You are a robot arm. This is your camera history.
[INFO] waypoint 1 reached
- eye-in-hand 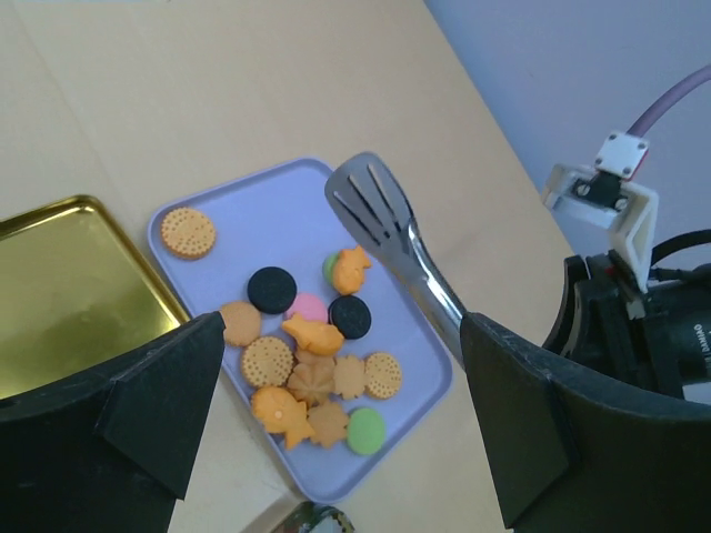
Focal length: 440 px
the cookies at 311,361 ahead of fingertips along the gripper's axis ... 4.0 inches.
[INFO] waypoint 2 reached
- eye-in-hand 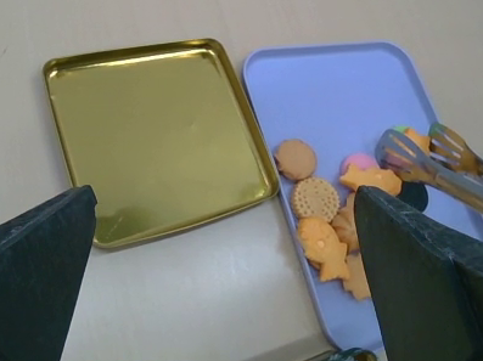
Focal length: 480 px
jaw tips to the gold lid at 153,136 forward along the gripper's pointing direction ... 7.5 inches.
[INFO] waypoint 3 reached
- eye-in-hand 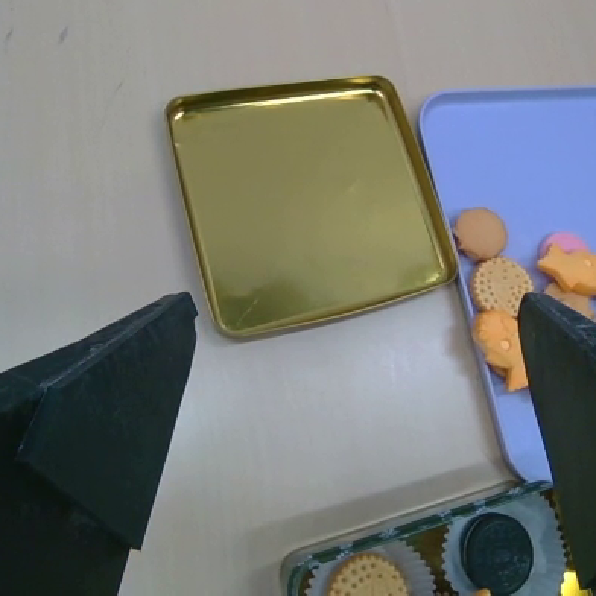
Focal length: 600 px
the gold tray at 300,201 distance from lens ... 16.5 inches.
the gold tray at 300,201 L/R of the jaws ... Left.
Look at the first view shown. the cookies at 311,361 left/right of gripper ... Left.
